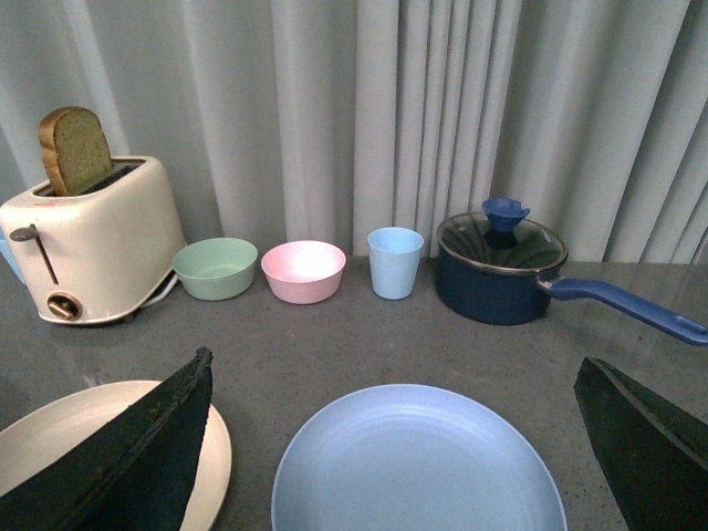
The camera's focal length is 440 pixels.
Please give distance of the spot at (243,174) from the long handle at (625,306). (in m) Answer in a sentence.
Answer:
The spot at (243,174) and the long handle at (625,306) are 0.524 metres apart.
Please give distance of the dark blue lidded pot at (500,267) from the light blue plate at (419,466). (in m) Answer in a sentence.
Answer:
The dark blue lidded pot at (500,267) and the light blue plate at (419,466) are 0.250 metres apart.
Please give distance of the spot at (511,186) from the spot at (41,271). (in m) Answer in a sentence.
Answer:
The spot at (511,186) and the spot at (41,271) are 0.635 metres apart.
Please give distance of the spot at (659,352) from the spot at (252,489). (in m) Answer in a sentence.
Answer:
The spot at (659,352) and the spot at (252,489) are 0.482 metres apart.
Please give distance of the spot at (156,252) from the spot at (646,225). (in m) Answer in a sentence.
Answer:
The spot at (156,252) and the spot at (646,225) are 0.723 metres apart.
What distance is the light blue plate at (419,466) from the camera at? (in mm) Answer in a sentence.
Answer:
The light blue plate at (419,466) has a depth from the camera of 382 millimetres.
